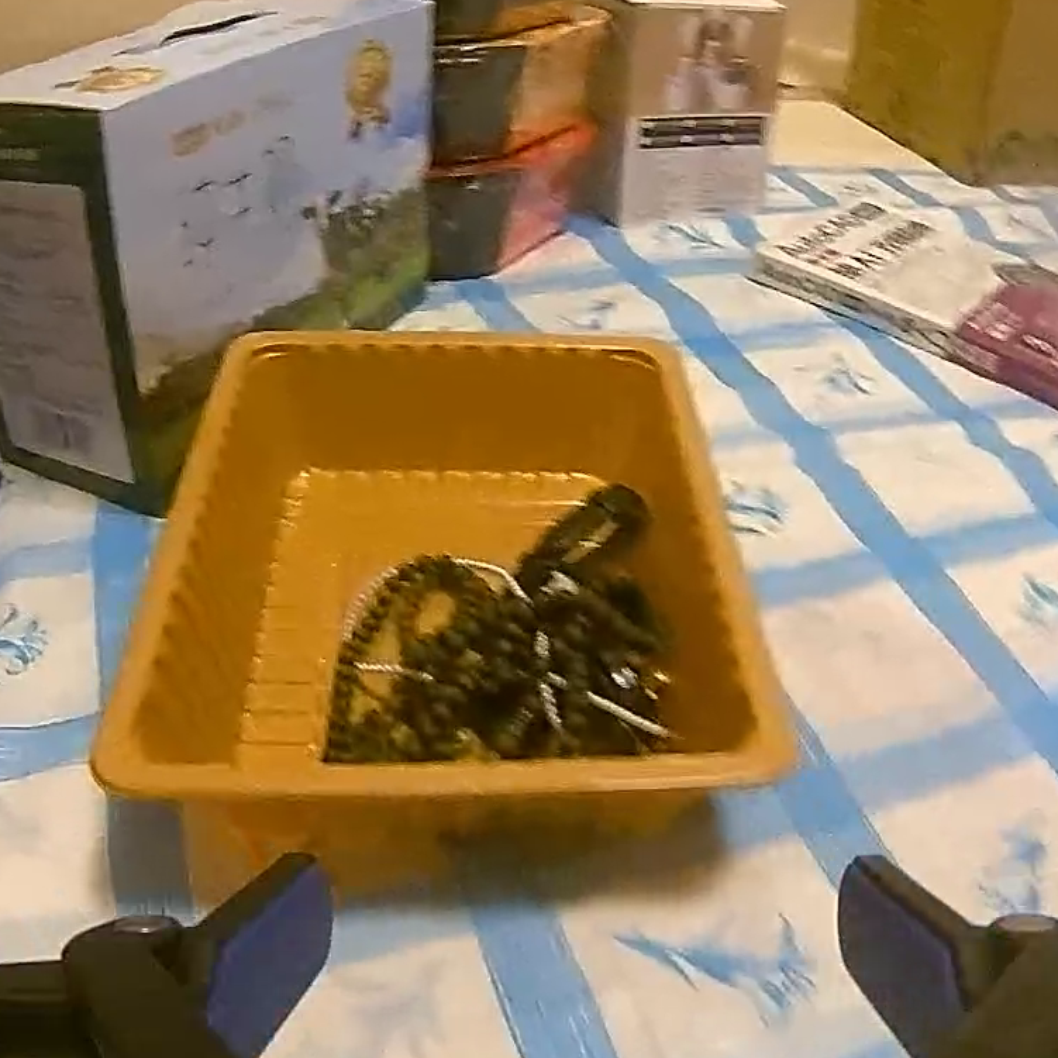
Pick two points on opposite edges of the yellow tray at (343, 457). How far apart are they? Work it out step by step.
Actual size ≈ 20.9 cm
Edges: (142, 592), (748, 592)
Apparent size = 748 - 142 = 606 px
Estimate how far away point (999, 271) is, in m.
0.710
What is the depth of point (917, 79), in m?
0.971
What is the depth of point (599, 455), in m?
0.501
